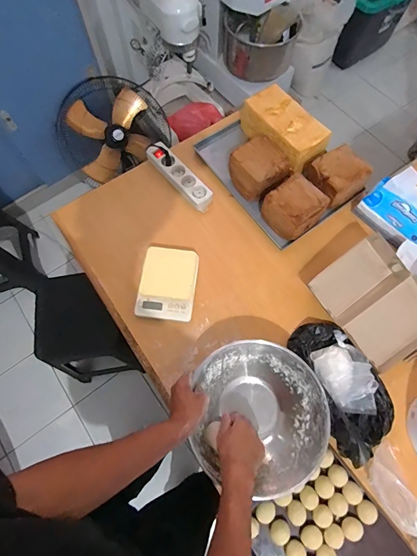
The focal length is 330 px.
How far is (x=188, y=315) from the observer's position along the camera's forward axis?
2.484ft

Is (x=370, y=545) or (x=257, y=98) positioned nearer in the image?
(x=370, y=545)

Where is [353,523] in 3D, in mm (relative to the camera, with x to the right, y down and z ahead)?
(267, 451, 629)

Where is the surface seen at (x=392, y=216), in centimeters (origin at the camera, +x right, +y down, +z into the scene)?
(43.7, -14.9, 77.2)

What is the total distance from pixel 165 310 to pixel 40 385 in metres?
0.941

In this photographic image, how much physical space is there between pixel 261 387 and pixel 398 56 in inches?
89.10

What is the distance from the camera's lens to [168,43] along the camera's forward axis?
1.294 m

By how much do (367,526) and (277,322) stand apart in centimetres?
40.3

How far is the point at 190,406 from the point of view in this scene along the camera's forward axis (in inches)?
21.99

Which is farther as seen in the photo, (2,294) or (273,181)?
(2,294)

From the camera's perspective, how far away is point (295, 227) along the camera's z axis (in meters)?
0.747

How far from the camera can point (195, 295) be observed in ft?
2.546

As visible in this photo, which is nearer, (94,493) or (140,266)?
(94,493)

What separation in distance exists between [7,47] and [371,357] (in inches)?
55.86

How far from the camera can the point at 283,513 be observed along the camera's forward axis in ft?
2.083

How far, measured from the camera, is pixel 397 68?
190.1 centimetres

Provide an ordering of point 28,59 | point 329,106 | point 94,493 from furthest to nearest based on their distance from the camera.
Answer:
point 329,106
point 28,59
point 94,493

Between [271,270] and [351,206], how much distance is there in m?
0.275

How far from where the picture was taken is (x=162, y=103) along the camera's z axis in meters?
1.683

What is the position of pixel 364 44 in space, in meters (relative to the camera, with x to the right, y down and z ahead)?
(0.870, -1.314, 1.771)

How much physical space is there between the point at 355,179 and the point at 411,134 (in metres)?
1.423

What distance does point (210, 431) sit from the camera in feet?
2.135

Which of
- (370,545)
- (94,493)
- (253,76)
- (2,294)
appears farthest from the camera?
(253,76)
